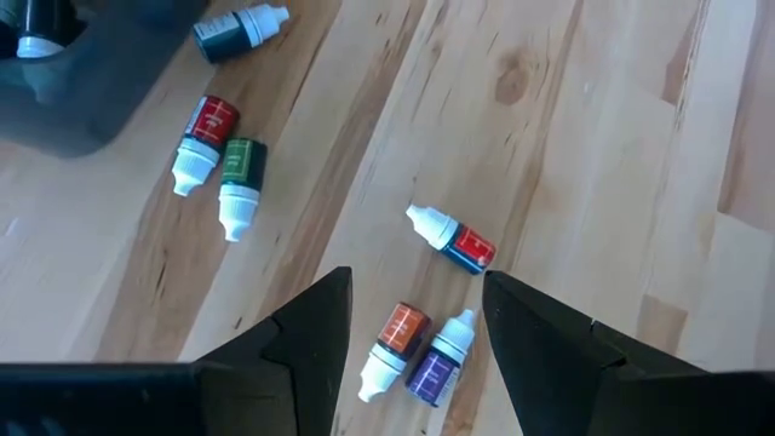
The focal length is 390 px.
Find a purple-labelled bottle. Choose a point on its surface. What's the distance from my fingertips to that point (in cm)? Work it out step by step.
Where the fingertips would meet: at (426, 290), depth ≈ 11.0 cm
Purple-labelled bottle: at (431, 382), depth ≈ 18.1 cm
Forward = object depth - fingertip depth = 18.1 - 11.0 = 7.1 cm
Right of the fingertips ≈ 0.9 cm
Down from the fingertips ≈ 5.5 cm
Distance = sqrt(forward^2 + right^2 + down^2) = sqrt(7.1^2 + 0.9^2 + 5.5^2) = 9.0 cm
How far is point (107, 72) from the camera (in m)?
0.16
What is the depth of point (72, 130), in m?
0.17
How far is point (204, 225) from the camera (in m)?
0.19
